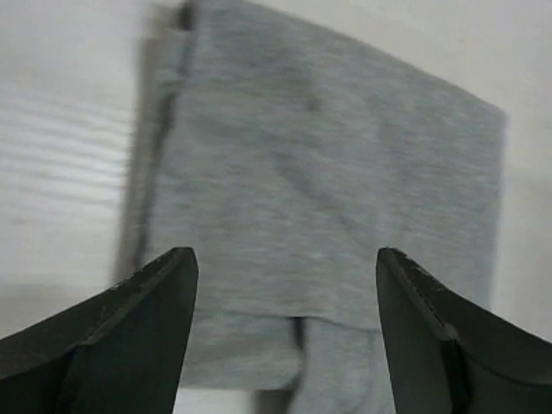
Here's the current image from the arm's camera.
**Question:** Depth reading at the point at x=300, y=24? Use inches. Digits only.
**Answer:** 8.9

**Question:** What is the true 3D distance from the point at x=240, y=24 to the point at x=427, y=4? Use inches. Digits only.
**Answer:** 6.1

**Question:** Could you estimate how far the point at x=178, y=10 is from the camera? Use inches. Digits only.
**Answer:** 8.7

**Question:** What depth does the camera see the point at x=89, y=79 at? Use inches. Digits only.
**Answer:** 7.9

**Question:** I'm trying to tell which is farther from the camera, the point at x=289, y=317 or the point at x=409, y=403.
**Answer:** point at x=289, y=317

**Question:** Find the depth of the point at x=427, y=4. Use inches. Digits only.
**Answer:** 12.5

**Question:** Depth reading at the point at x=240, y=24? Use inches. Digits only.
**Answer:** 8.4

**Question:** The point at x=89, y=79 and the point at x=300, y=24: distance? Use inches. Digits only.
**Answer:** 3.4

